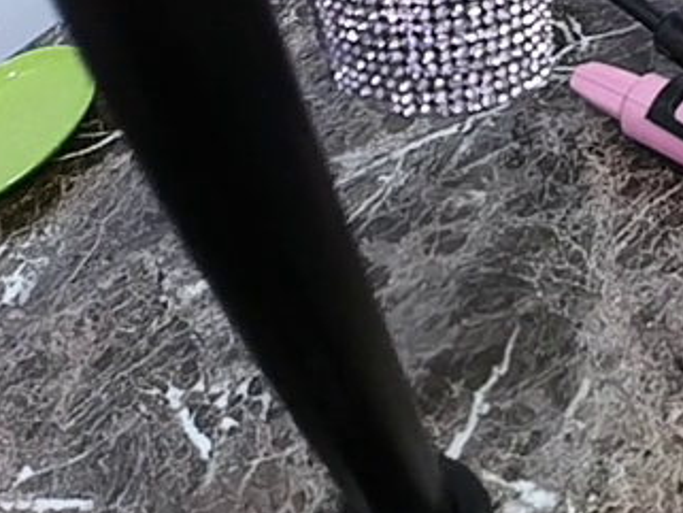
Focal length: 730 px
> How far away from the viewer does point (656, 24) sit? Measure in centimetres. Answer in JSON.
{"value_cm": 31.8}
> Compute the depth of point (371, 203) in camera coordinates. Measure in centimetres. Answer in JSON.
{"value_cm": 33.8}
> Is point (471, 316) nearer than 61 cm to the camera or not? Answer in JSON.
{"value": true}
> Estimate how far from the lens point (681, 375) is. Measure in centimetres. Answer in JSON.
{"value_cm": 24.7}
